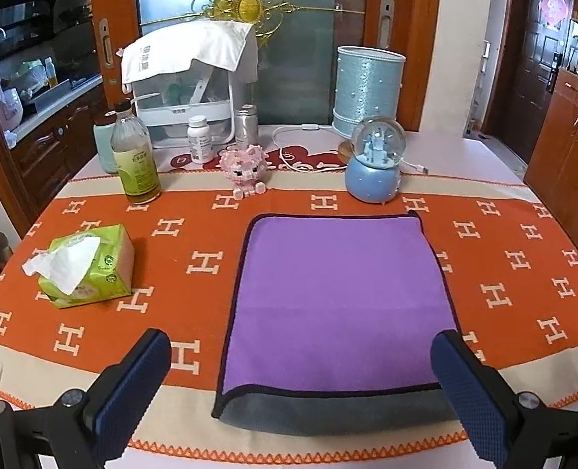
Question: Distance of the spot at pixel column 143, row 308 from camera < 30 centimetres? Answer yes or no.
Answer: no

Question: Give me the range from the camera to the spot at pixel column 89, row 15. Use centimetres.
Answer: 150.6 centimetres

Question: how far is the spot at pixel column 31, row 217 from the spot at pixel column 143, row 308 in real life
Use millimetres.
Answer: 1278 millimetres

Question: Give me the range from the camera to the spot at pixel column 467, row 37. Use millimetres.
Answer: 628 millimetres

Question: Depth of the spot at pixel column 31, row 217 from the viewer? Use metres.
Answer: 1.110 metres

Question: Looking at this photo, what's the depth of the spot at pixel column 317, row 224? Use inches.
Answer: 19.6 inches

